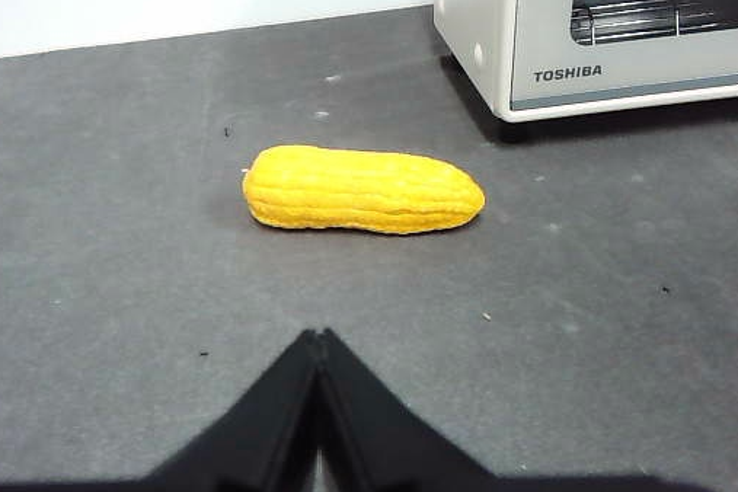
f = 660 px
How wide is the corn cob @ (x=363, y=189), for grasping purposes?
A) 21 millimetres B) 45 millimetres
B)
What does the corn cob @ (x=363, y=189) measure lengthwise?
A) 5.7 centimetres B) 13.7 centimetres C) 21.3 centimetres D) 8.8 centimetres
B)
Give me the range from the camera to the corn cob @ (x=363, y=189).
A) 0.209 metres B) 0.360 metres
B)
